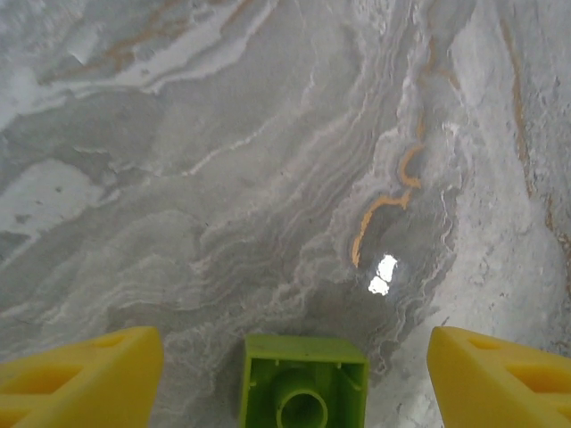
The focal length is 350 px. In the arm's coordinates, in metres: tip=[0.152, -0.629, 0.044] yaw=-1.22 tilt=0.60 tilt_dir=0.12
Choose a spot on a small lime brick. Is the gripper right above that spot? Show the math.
Small lime brick: pixel (303, 390)
Spot straight below the gripper: (294, 346)
Offset right in the image ≈ 0.002 m
Offset up in the image ≈ -0.009 m
Image right, in the arm's axes = (cos(yaw), sin(yaw)) = (cos(-1.22), sin(-1.22)) = (0.344, -0.939)
Image up, in the arm's axes = (-sin(yaw), cos(yaw)) = (0.939, 0.344)
Move = offset right · image right + offset up · image up = 0.002 · (0.344, -0.939) + (-0.009) · (0.939, 0.344) = (-0.008, -0.005) m
Target = tip + move = (0.152, -0.629) + (-0.008, -0.005) = (0.144, -0.634) m
Distance to move = √((-0.008)² + (-0.005)²) = 0.009 m
Lined up (within 0.02 m)? 0.009 < 0.02, so yes
